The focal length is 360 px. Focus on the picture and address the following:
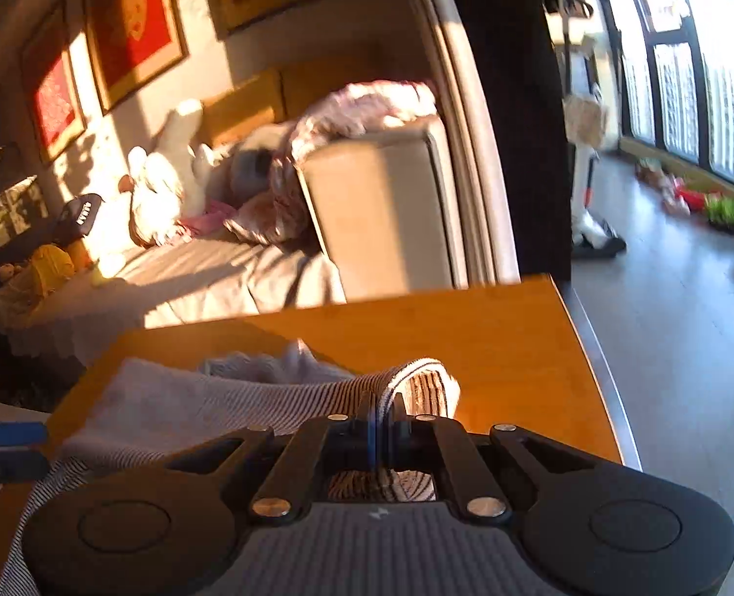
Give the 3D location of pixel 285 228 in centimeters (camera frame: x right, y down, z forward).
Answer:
(-17.6, -15.0, 76.2)

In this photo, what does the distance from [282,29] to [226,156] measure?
0.60 m

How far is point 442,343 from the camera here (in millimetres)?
279

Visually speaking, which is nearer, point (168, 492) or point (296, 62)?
point (168, 492)

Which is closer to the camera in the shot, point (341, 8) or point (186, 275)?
point (186, 275)

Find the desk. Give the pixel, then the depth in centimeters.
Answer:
[511, 344], 25.6 centimeters

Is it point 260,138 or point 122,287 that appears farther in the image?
point 260,138

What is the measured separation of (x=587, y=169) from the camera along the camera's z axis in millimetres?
1192

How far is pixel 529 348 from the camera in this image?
0.808ft

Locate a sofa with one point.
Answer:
(389, 213)

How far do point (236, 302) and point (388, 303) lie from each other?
0.51m

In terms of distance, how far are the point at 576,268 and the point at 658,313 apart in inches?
15.79

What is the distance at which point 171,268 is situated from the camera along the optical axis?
941 mm

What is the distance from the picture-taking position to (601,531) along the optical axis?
0.129 feet

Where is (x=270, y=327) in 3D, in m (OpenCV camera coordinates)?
(-0.100, 0.030, 0.370)

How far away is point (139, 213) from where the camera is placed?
1.33m

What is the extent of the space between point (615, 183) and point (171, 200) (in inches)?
105.55

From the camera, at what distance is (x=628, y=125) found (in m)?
2.55

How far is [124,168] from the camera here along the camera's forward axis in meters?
1.65
